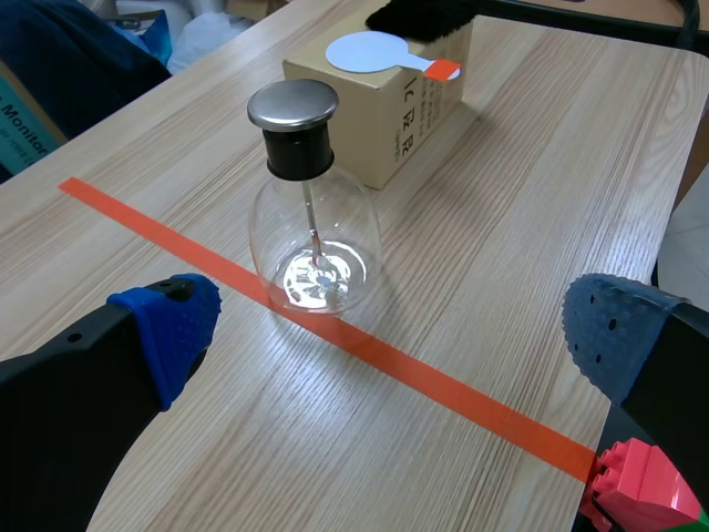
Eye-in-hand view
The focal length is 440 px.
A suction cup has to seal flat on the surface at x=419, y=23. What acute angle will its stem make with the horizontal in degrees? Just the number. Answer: 78
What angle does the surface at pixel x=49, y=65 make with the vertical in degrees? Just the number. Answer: 14
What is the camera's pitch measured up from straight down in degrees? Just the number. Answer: 38
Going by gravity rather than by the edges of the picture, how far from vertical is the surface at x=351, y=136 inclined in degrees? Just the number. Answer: 0
